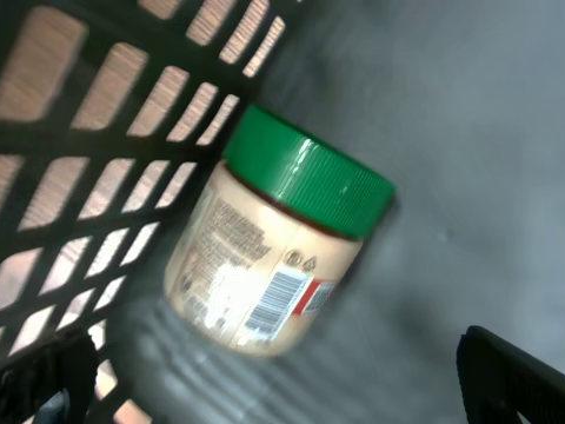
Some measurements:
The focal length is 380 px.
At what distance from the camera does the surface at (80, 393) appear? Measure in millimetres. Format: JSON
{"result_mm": 88}
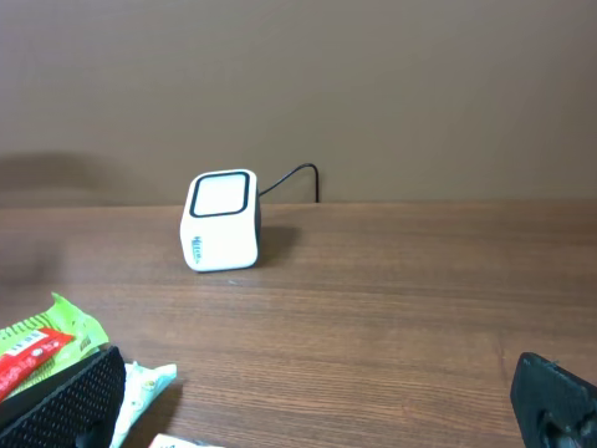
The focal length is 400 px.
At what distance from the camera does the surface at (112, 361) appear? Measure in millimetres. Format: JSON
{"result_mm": 92}
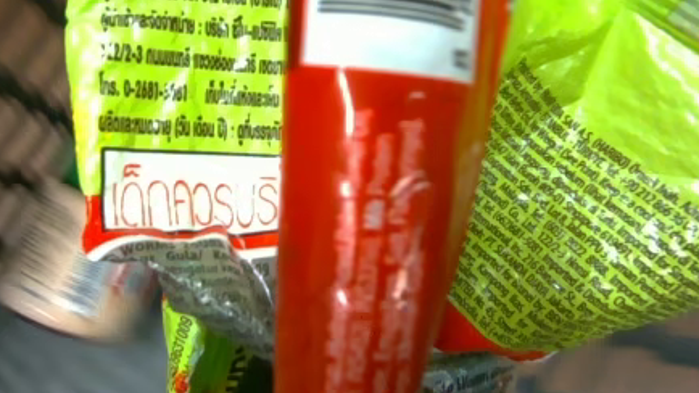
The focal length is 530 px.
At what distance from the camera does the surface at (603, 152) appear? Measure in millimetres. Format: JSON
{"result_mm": 80}
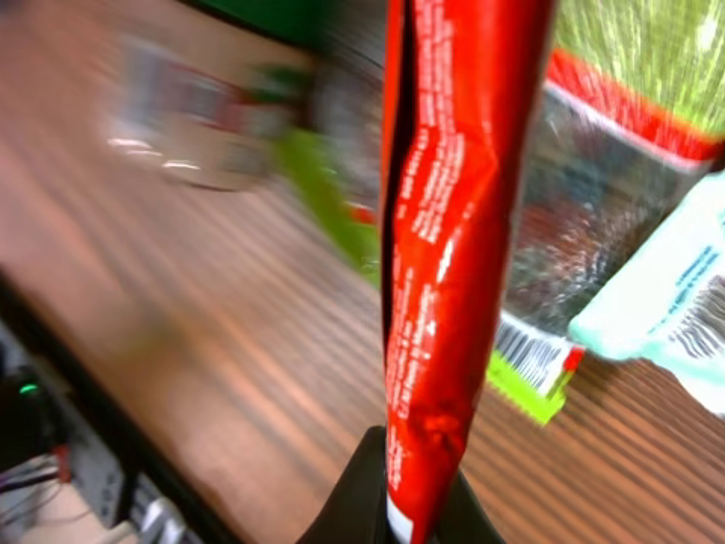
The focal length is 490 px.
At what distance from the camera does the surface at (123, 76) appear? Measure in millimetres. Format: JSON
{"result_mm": 170}
